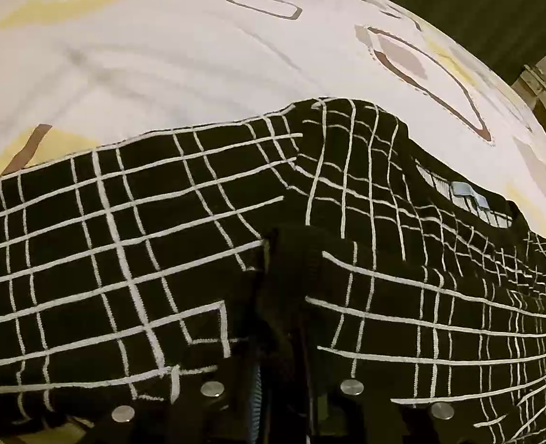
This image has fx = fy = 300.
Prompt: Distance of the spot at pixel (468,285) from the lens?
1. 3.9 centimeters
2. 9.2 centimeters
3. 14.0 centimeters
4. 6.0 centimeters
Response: 3

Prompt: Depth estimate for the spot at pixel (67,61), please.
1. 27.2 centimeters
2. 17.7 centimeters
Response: 2

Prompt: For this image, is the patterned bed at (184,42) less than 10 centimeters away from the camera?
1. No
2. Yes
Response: 1

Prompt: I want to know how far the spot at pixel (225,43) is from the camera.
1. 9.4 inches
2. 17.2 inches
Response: 1

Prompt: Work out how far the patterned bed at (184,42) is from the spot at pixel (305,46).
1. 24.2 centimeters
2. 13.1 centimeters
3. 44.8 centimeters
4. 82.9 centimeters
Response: 2

